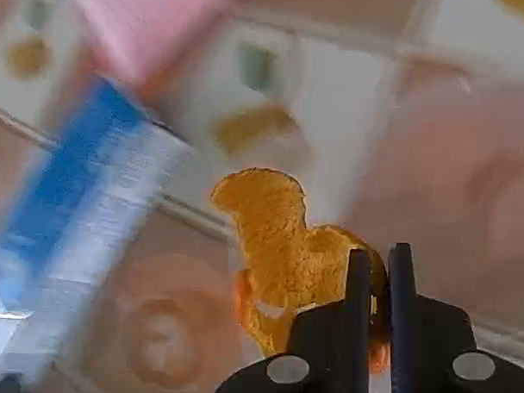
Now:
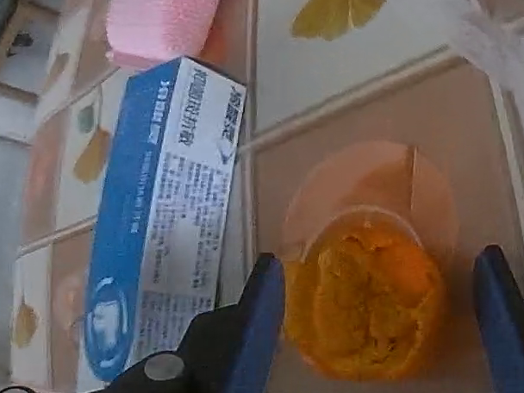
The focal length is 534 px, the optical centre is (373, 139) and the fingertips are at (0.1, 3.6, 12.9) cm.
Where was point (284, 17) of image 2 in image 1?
[213, 109]
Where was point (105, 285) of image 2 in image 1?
[16, 240]
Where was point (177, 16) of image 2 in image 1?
[139, 39]
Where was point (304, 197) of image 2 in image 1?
[163, 269]
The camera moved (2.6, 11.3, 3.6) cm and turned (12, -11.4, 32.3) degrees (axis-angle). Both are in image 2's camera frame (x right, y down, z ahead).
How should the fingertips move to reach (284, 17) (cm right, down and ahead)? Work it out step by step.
In image 1: (213, 109)
Lens distortion: small
Corrected for the turn = (213, 109) rotated by (-12, 11.4, -32.3) degrees = (355, 276)
Parallax in y = 276 - 17 = 259 px
Pixels from centre = 276 - 139 = 137 px
Depth = (focal length × move down - pixels from centre × move ahead) / parallax = (534 × 11.3 - 137 × 3.6) / 259 = (6034.2 - 493.2) / 259 = 5541 / 259 = 21.4 cm
Right of the camera ≈ -3.7 cm
Down from the camera ≈ -5.0 cm
From the fingertips = (right, down, depth) - fingertips = (-3.7, -5.0, 21.4) - (0.1, 3.6, 12.9) = (-3.8, -8.6, 8.5) cm
If I closed now, would that point be between the fingertips? no
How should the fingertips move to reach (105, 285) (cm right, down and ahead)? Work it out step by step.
In image 1: (16, 240)
Lens distortion: too large to triangulate
Depth by eye ≈ 17.3 cm
Right of the camera ≈ -9.9 cm
Down from the camera ≈ 5.4 cm
From the fingertips = (right, down, depth) - fingertips = (-9.9, 5.4, 17.3) - (0.1, 3.6, 12.9) = (-10.0, 1.8, 4.4) cm
If I closed now, would that point be between the fingertips? no
